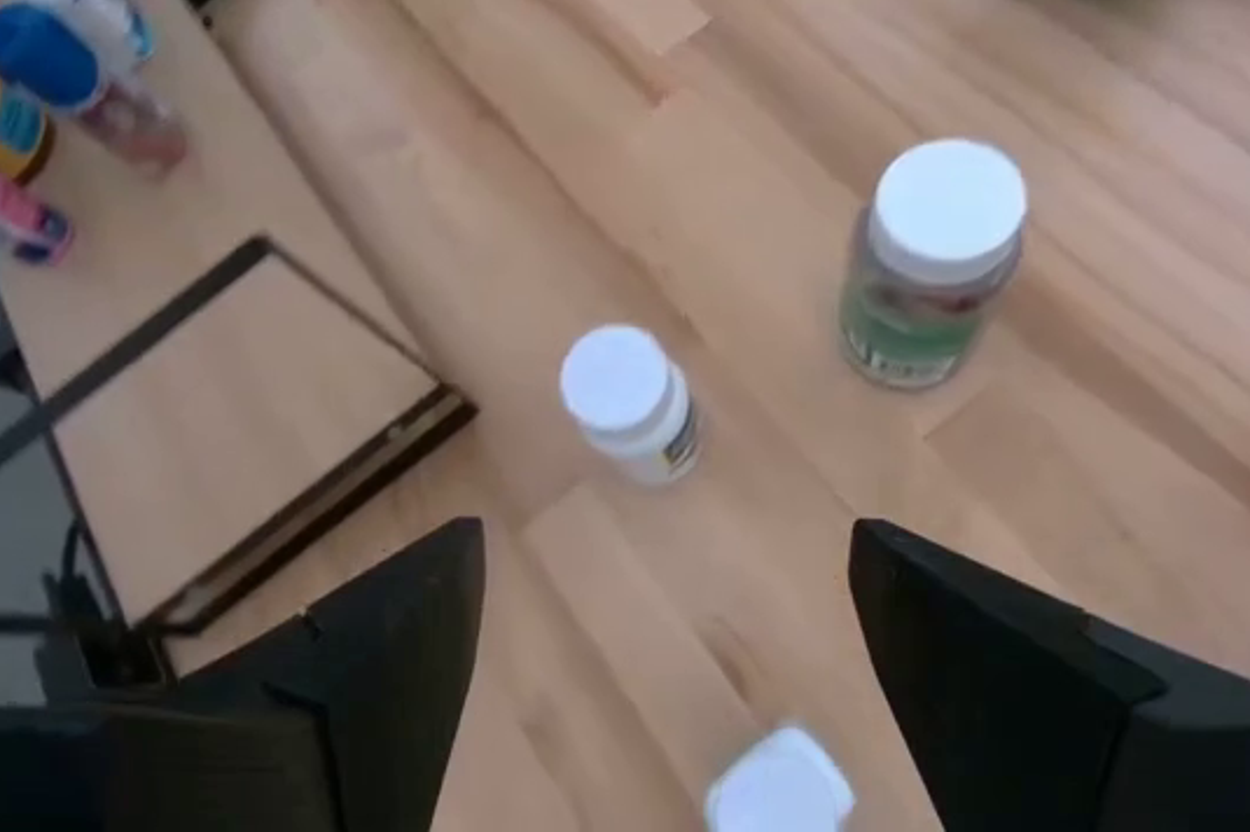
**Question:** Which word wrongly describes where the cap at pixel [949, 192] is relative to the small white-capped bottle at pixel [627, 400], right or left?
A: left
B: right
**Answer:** A

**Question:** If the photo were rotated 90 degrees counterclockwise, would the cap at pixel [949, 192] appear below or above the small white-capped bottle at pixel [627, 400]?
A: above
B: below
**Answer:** A

